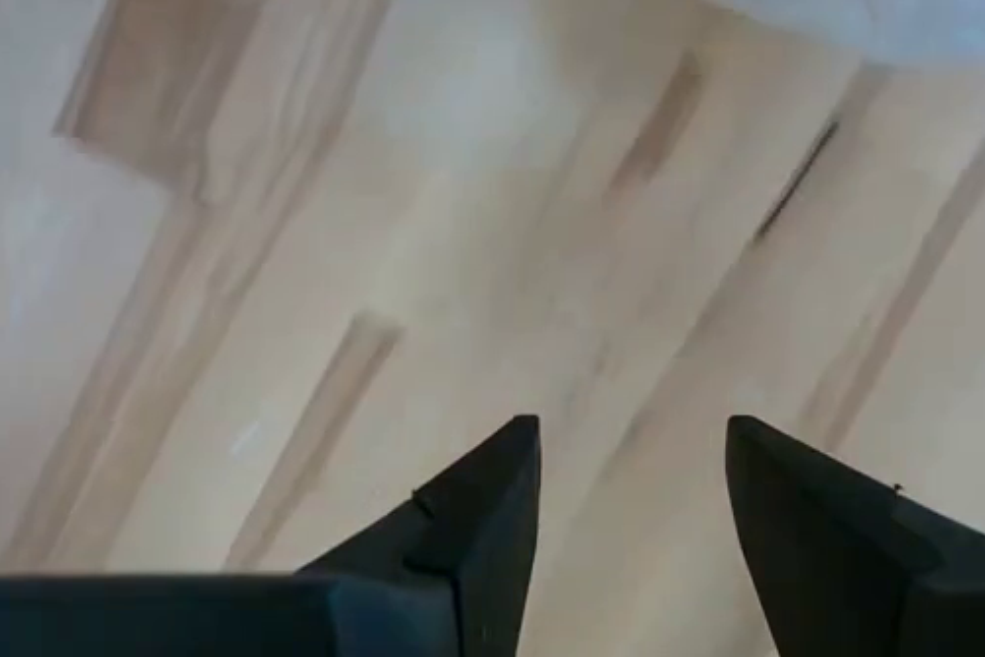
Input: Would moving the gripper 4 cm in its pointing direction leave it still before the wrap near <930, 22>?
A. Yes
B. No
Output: A.
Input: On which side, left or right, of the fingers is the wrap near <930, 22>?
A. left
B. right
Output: B.
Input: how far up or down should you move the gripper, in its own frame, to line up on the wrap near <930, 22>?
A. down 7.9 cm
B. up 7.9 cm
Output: B.
